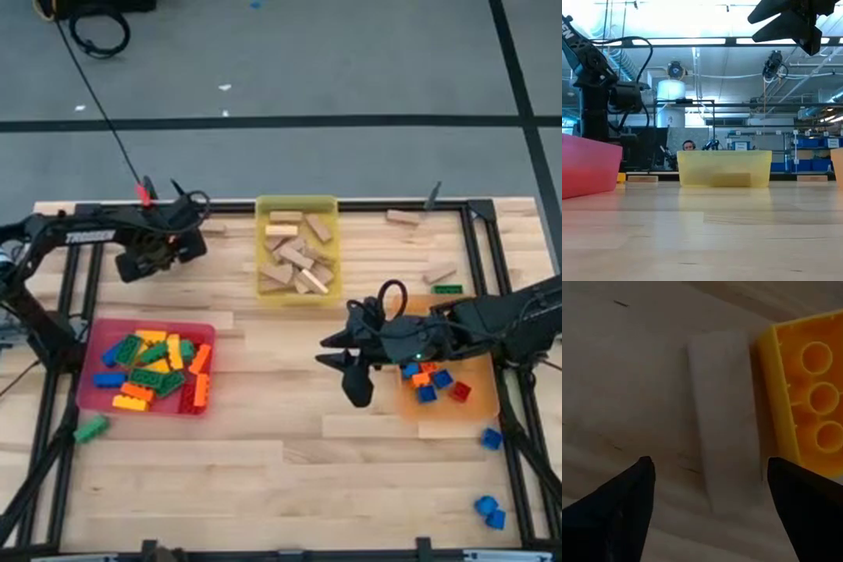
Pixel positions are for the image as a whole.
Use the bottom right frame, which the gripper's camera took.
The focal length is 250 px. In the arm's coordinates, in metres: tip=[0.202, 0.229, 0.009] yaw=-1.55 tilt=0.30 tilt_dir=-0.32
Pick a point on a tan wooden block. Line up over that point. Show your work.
Tan wooden block: at (724, 429)
Spot straight below the gripper: (711, 464)
Error right in the image ≈ 0.006 m
Error up in the image ≈ 0.016 m
Image right, in the arm's axes = (cos(yaw), sin(yaw)) = (cos(-1.55), sin(-1.55)) = (0.021, -1.000)
Image up, in the arm's axes = (-sin(yaw), cos(yaw)) = (1.000, 0.021)
Move = error right × image right + error up × image up = 0.006 × (0.021, -1.000) + 0.016 × (1.000, 0.021) = (0.016, -0.006) m
Target = tip + move = (0.202, 0.229) + (0.016, -0.006) = (0.218, 0.223) m
Length of the move = √(0.016² + (-0.006)²) = 0.017 m
Already lined up (within 0.02 m)? 0.017 < 0.02, so yes
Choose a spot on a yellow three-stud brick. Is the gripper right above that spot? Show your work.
Yellow three-stud brick: at (823, 394)
Spot straight below the gripper: (711, 464)
Error right in the image ≈ 0.044 m
Error up in the image ≈ 0.031 m
Image right, in the arm's axes = (cos(yaw), sin(yaw)) = (cos(-1.55), sin(-1.55)) = (0.021, -1.000)
Image up, in the arm's axes = (-sin(yaw), cos(yaw)) = (1.000, 0.021)
Move = error right × image right + error up × image up = 0.044 × (0.021, -1.000) + 0.031 × (1.000, 0.021) = (0.032, -0.043) m
Target = tip + move = (0.202, 0.229) + (0.032, -0.043) = (0.234, 0.186) m
Length of the move = √(0.032² + (-0.043)²) = 0.054 m
Lined up (within 0.02 m)? 0.054 ≥ 0.02, so no
